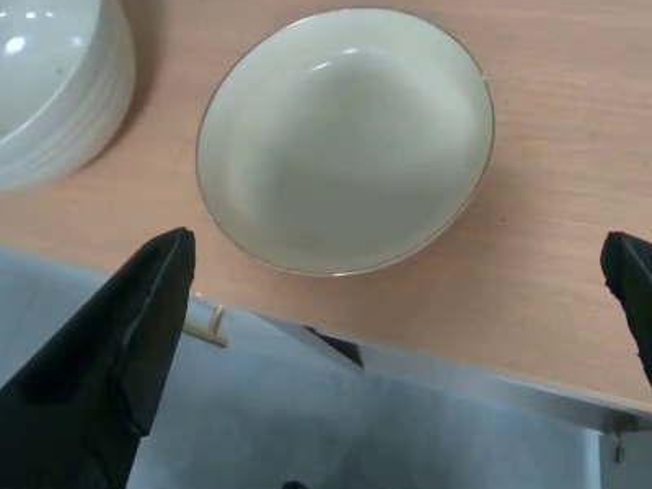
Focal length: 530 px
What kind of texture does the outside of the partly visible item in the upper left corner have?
Ridged, with curved lines
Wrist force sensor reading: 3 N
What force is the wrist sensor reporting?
The wrist sensor is reporting a force of 3 N.
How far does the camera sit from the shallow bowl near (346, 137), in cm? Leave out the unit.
25.4
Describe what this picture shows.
Two pale bowls sit on a wooden surface between a gripper's dark fingers, with a grey area and a gold-coloured handle below the edge.
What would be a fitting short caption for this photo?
Gripper above bowls on a wooden counter
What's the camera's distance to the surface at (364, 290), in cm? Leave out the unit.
22.2
